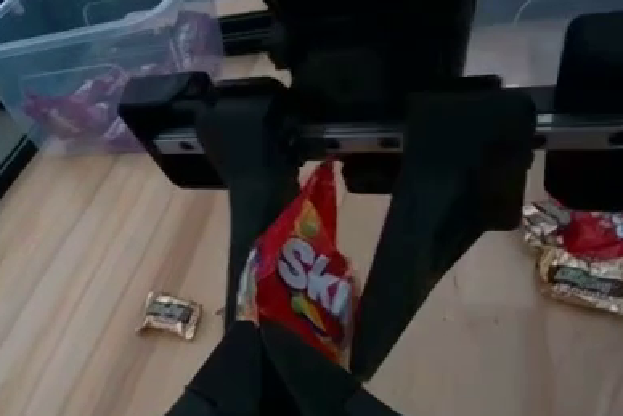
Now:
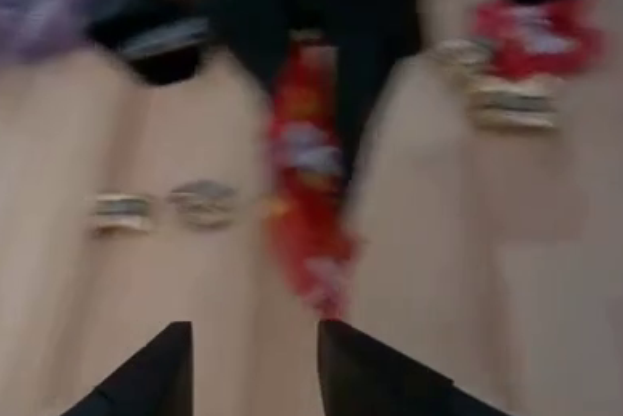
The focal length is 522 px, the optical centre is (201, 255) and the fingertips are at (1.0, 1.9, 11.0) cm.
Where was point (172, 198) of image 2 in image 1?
[220, 311]
